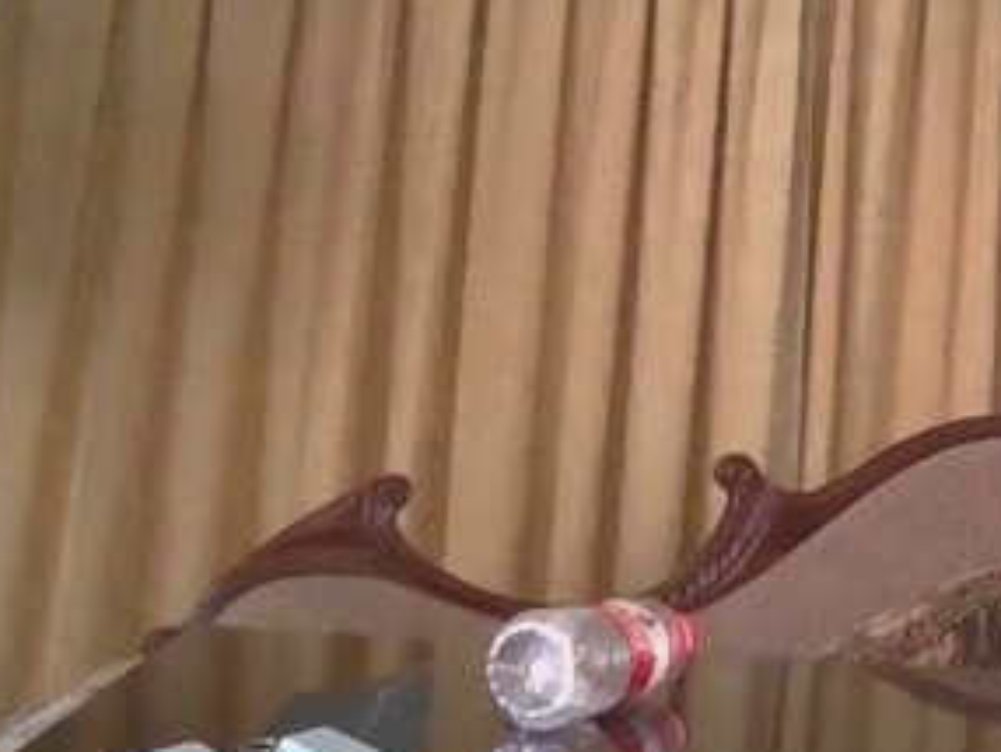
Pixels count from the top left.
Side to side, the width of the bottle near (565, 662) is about 56 millimeters.
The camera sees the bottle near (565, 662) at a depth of 723 millimeters.
